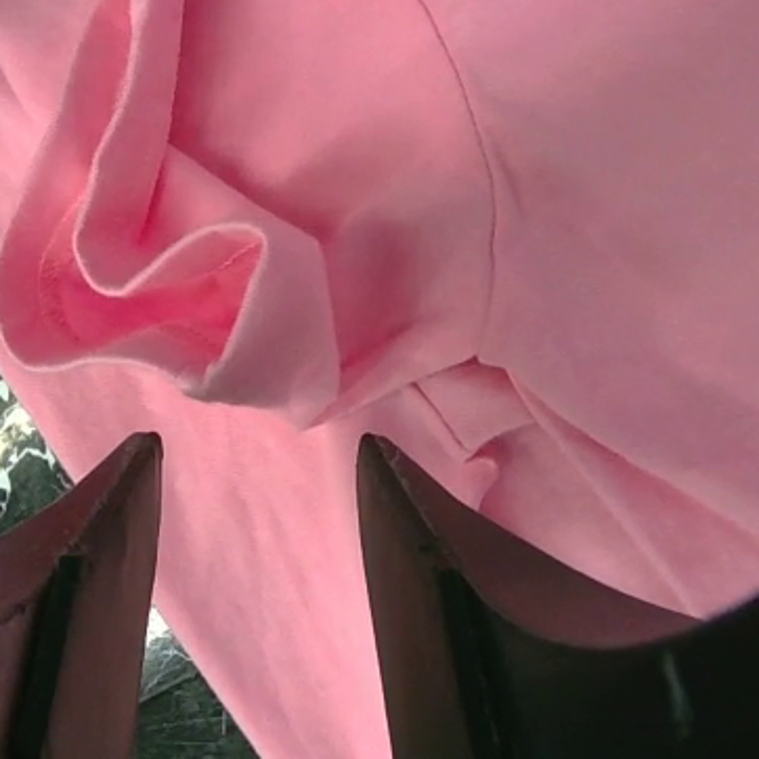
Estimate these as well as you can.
From this vantage point, how far off is the pink cloth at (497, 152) (centimetres)? Roughly is fine. Format: JSON -> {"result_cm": 16}
Is the pink cloth left or right of the robot hand? Format: JSON -> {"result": "right"}
